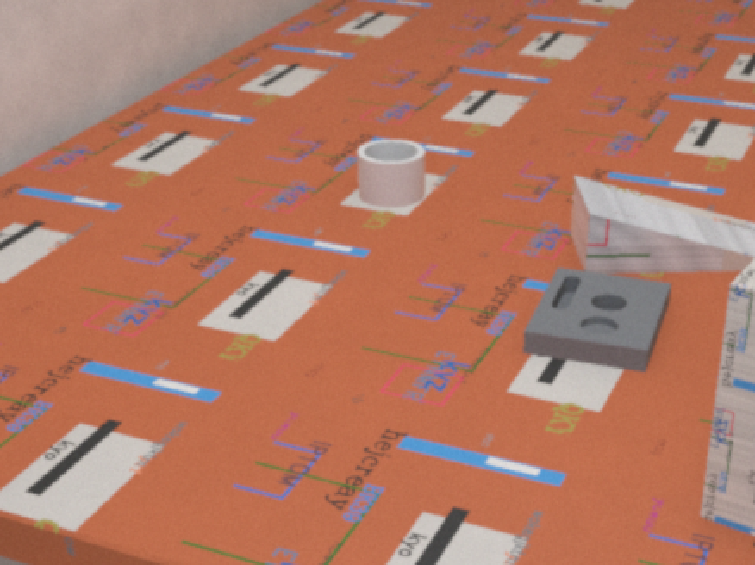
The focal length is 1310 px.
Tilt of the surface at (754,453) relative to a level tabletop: 90 deg
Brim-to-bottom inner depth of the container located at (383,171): 2.7 cm
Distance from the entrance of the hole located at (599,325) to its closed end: 0.5 cm
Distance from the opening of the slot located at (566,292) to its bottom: 1.2 cm
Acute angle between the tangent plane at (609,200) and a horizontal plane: 17 deg
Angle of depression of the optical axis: 27 deg
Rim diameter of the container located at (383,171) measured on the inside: 4.0 cm
